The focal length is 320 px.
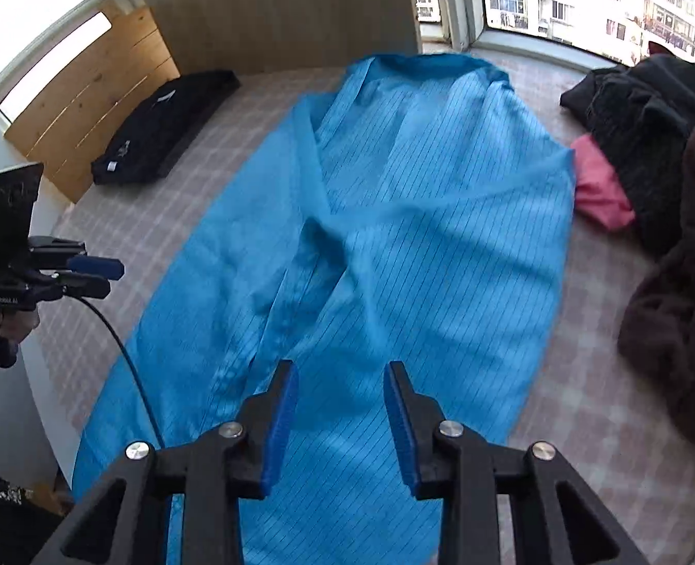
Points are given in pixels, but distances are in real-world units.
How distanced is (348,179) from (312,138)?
0.074m

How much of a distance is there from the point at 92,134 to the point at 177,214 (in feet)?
1.563

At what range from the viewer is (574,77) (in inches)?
11.43

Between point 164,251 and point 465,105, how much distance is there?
0.358 m

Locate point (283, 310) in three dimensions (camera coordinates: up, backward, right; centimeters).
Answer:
(-1.8, -20.5, -4.2)

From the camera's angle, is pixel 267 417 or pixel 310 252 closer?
pixel 267 417

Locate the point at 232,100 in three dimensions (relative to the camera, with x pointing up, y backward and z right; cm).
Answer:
(30.8, -44.9, -19.2)

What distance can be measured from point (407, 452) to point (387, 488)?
0.347 ft

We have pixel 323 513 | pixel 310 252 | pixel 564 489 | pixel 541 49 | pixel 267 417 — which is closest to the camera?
pixel 564 489

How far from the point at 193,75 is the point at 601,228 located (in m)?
0.671

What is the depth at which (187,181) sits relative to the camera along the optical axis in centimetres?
37.2

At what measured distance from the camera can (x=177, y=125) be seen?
40.4 cm

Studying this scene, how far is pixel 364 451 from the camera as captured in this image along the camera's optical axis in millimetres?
167

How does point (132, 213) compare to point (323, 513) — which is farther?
point (132, 213)

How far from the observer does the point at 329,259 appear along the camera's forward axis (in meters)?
0.208

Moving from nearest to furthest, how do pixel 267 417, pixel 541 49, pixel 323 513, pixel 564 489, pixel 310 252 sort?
pixel 564 489 → pixel 267 417 → pixel 323 513 → pixel 310 252 → pixel 541 49

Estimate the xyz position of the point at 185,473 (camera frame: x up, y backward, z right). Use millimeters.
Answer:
(-48, -62, -41)

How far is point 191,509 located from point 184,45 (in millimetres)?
751

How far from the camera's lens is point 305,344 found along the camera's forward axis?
18.9 cm

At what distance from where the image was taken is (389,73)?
33.6cm

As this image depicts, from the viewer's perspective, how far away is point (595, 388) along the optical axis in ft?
0.520

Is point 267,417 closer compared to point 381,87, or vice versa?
point 267,417

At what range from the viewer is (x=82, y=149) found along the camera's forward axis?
489 millimetres
